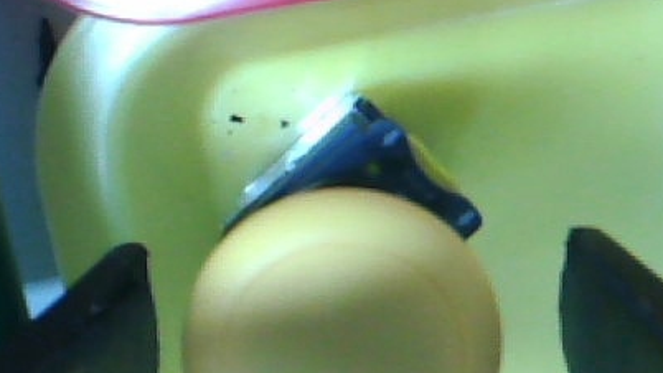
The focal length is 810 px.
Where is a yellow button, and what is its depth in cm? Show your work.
Location: (342, 345)
Endpoints: (183, 340), (498, 340)
Span in the image = 498 - 183 = 315 px
Actual span ≈ 3.8 cm
Depth = focal length × actual span / span in the image = 810 × 3.8 / 315 = 9.8 cm
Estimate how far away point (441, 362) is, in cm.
9.6
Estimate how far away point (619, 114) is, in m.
0.174
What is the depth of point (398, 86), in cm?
17.1
